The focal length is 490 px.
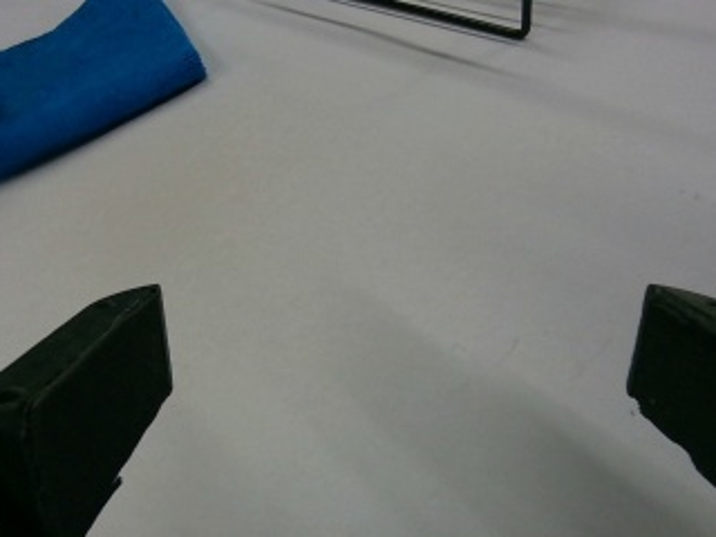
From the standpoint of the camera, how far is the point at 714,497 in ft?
0.364

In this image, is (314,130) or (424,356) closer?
(424,356)

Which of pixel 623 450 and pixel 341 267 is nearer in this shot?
pixel 623 450

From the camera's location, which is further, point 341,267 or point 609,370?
point 341,267

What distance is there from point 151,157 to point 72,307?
9.0cm

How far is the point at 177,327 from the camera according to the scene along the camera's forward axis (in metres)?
0.176

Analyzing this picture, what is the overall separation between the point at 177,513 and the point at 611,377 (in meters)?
0.126

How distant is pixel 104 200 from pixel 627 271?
226 millimetres

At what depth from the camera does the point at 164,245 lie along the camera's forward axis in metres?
0.205

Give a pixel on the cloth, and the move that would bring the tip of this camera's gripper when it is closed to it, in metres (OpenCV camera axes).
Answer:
[57, 86], offset (-0.188, -0.116, 0.174)

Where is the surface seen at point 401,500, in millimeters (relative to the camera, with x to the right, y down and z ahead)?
(11, 60, 125)

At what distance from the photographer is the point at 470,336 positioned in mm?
148

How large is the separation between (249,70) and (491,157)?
0.160 metres

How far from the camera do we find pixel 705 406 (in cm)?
7.5

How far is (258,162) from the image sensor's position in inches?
8.84

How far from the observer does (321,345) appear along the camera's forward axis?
15.8 cm

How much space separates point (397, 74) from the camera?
0.240 m

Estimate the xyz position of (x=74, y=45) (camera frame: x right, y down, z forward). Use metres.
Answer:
(-0.188, -0.148, 0.318)
